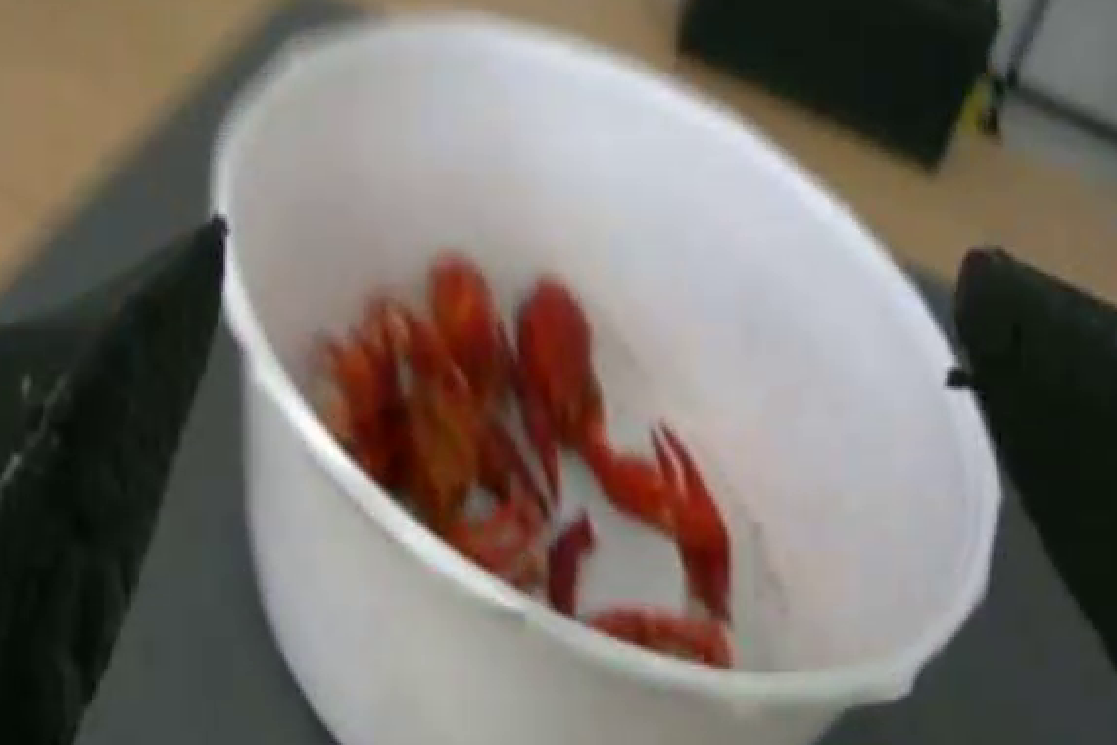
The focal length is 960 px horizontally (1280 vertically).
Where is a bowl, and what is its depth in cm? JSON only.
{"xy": [496, 689], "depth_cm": 21.1}
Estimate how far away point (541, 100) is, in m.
0.359
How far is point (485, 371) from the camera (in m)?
0.330
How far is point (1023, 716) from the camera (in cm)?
35.1
